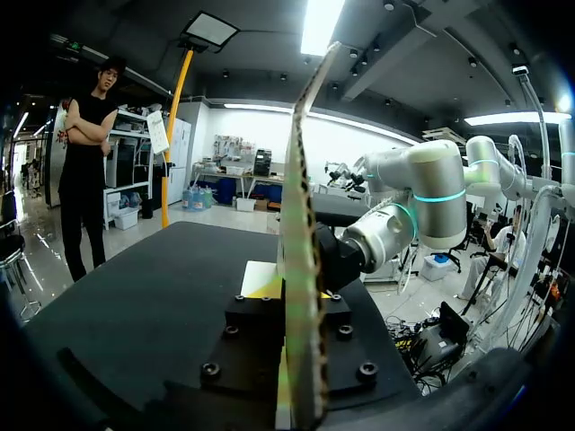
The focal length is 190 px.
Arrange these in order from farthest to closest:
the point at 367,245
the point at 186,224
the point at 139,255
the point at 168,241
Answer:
the point at 186,224, the point at 168,241, the point at 139,255, the point at 367,245

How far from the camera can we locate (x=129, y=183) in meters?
2.296

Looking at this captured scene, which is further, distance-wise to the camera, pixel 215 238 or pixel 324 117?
pixel 324 117

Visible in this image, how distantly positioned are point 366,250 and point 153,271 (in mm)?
462

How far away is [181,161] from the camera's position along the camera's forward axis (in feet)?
12.746

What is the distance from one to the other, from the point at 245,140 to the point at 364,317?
4999 millimetres

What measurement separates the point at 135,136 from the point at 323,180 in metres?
4.412

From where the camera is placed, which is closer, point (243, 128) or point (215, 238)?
point (215, 238)

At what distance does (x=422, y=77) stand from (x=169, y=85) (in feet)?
18.014

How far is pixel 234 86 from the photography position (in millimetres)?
3982

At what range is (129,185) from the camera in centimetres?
225.6

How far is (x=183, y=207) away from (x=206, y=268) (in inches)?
148.07

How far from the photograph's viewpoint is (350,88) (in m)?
3.290

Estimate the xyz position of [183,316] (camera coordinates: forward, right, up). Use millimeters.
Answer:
(257, -185, -186)

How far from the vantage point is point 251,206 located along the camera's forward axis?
13.380 feet

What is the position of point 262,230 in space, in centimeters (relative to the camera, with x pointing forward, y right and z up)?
(306.0, -42.8, -31.9)

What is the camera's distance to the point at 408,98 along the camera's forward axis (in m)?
3.346

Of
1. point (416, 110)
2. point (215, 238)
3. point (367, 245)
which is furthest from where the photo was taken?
point (416, 110)

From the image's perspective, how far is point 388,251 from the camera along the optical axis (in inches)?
11.27

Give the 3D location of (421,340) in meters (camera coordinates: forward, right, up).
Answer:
(0.684, 0.756, -0.742)

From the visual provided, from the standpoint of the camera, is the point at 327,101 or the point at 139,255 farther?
the point at 327,101

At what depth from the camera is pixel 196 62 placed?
3013 millimetres

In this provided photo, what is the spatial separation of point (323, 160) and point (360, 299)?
473.5cm
